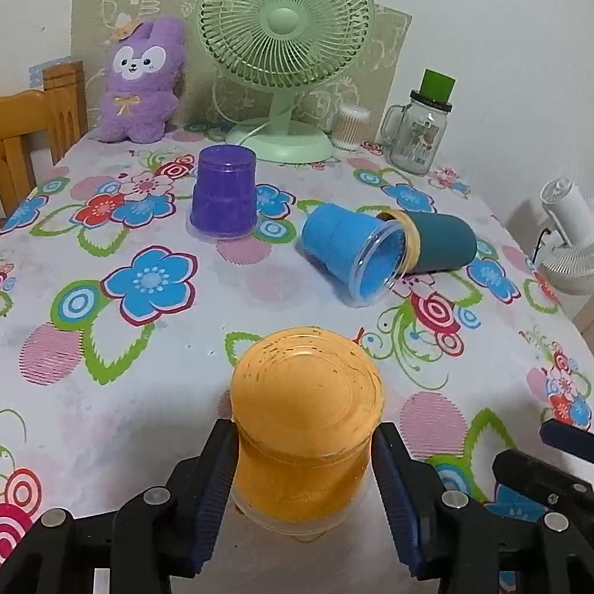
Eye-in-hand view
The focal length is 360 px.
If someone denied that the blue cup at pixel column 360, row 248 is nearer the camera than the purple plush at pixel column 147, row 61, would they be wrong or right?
wrong
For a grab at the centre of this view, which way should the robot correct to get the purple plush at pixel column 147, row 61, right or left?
left
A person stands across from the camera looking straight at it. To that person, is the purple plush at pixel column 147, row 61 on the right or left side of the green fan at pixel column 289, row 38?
right
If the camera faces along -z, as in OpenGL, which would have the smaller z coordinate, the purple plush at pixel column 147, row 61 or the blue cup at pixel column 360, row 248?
the purple plush
